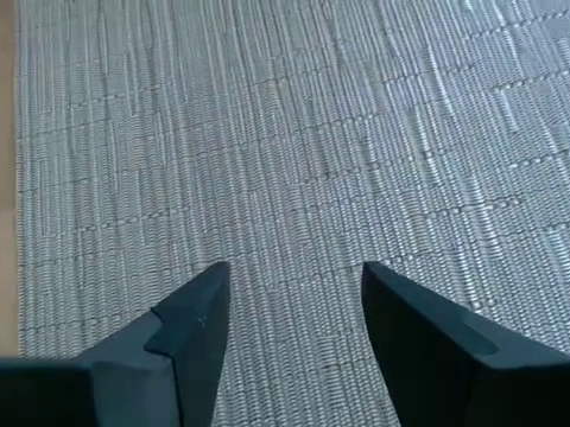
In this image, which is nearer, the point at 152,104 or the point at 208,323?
the point at 208,323

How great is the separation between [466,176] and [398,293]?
0.250 ft

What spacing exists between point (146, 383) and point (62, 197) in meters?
0.129

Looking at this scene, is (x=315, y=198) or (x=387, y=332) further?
(x=315, y=198)

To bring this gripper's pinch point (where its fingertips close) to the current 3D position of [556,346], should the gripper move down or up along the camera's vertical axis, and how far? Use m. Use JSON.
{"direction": "down", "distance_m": 0.024}

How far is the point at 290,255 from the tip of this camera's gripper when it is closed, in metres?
0.028

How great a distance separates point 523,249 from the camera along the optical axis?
0.133m

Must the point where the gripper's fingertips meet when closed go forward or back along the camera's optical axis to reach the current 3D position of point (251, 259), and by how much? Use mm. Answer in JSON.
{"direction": "forward", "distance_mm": 28}

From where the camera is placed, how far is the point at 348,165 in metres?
0.144

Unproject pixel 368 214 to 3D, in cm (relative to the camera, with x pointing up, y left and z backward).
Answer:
(0.0, -3.0, -14.0)

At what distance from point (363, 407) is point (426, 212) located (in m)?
0.069

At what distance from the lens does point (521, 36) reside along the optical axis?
0.503 feet

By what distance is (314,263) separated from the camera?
0.136 metres

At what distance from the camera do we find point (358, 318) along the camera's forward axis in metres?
0.131

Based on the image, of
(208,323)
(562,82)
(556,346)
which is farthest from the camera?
(562,82)

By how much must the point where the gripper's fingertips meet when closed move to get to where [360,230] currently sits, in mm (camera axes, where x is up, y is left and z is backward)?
(13, -22, -29)

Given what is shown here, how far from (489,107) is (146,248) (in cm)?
13.9

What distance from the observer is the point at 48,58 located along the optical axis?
16.5 centimetres

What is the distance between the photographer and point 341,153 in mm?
146

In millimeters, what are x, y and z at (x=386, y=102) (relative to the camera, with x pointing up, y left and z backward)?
(43, -39, -150)

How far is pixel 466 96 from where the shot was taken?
0.149 meters

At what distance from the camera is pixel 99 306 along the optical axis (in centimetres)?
13.7

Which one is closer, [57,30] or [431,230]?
[431,230]

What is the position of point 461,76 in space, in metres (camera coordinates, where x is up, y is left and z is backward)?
(0.053, -0.068, -0.151)

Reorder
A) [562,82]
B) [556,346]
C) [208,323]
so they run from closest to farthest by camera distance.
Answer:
1. [208,323]
2. [556,346]
3. [562,82]

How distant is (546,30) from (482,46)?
0.082 ft

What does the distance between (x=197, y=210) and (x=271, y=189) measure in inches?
1.14
